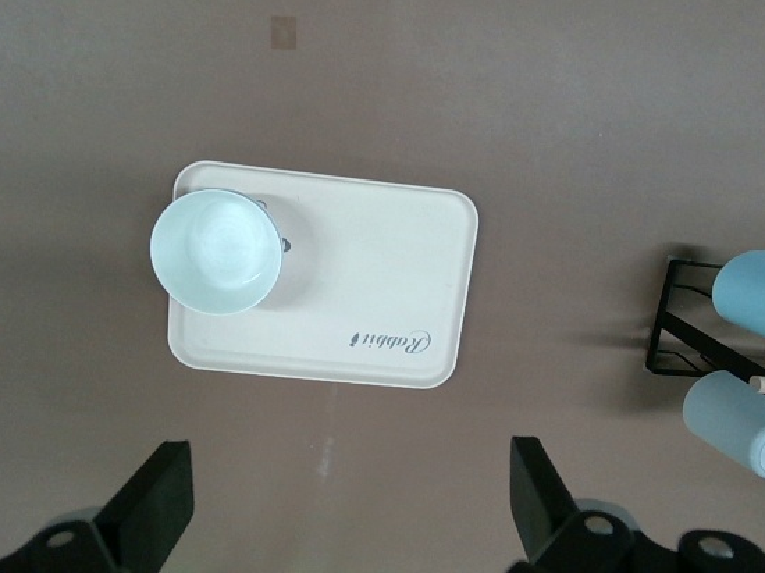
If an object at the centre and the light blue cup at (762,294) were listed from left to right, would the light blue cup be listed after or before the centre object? after
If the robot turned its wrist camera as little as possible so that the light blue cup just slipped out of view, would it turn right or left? left
